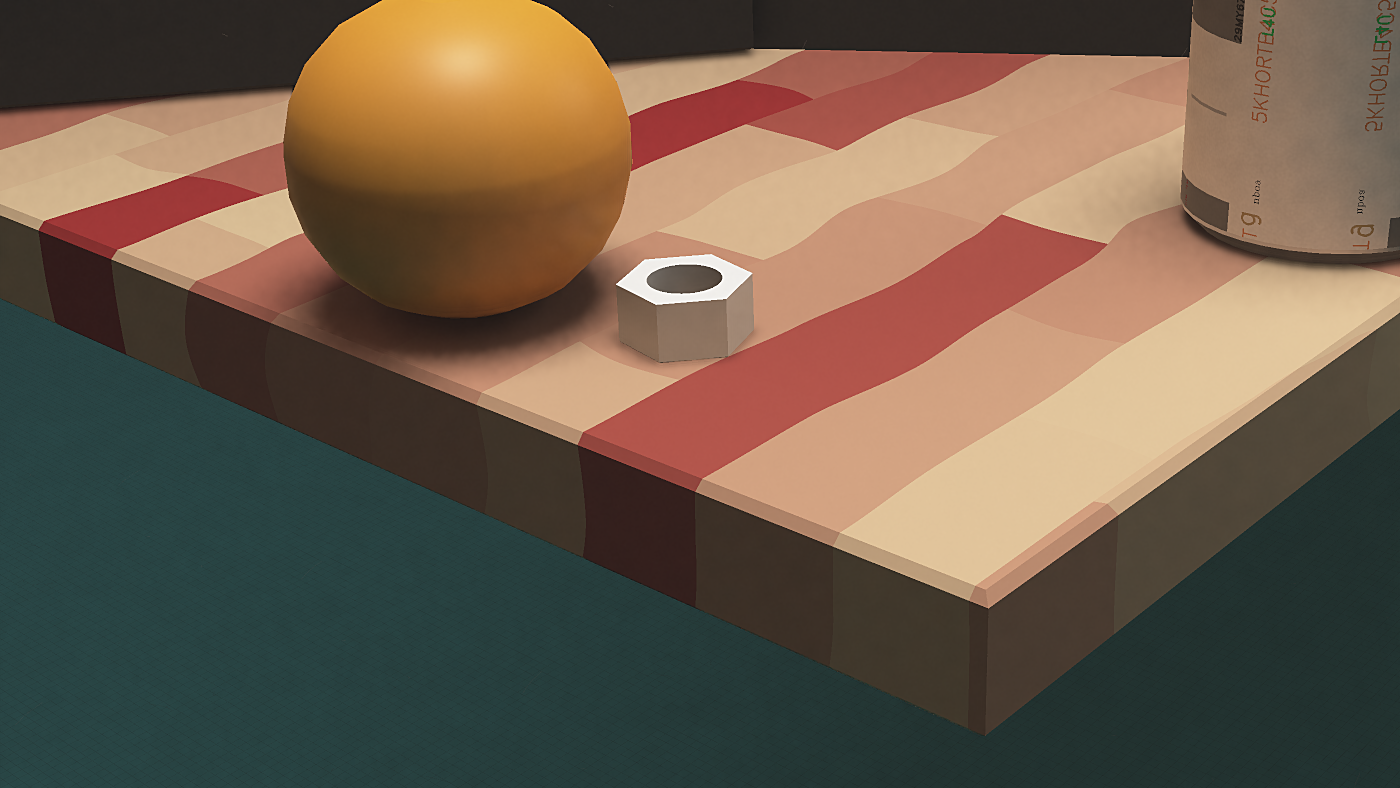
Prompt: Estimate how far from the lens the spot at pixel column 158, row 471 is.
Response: 211.0 centimetres.

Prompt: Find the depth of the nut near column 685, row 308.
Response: 43.1 centimetres.

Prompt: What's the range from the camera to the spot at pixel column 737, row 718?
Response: 167.4 centimetres.

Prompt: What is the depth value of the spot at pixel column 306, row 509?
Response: 202.4 centimetres.

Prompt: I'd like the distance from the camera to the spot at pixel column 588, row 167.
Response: 43.3 centimetres.

